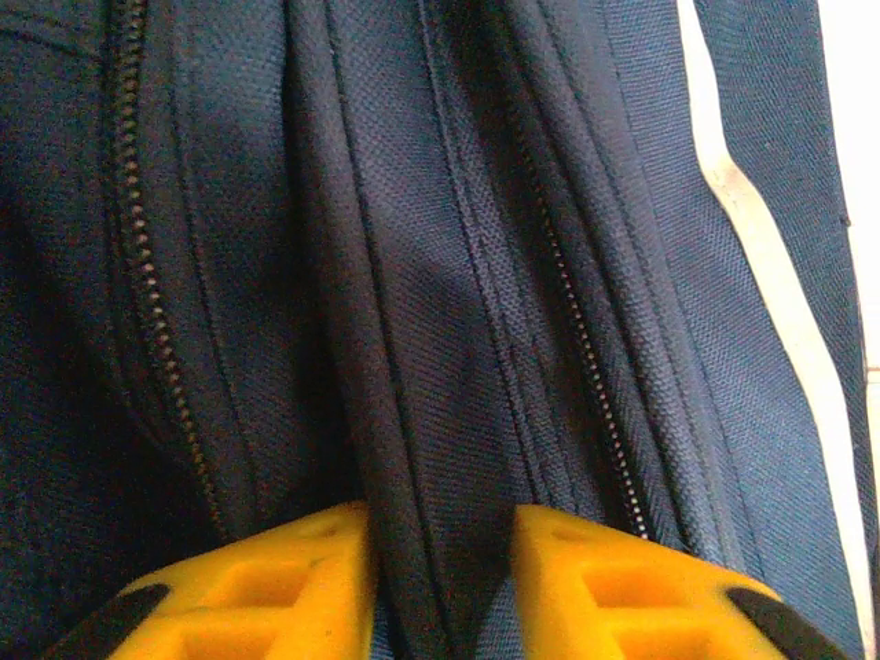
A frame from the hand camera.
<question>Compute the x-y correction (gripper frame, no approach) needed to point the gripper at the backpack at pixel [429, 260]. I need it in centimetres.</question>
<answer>left by 0.3 centimetres and up by 4.5 centimetres</answer>
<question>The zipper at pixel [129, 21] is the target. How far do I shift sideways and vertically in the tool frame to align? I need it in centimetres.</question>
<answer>left by 4.3 centimetres and up by 7.8 centimetres</answer>
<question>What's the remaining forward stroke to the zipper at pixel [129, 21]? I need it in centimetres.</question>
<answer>1.5 centimetres</answer>
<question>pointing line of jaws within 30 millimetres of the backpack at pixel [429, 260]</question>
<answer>no</answer>
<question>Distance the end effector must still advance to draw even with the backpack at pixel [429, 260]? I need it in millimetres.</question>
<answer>10 millimetres</answer>
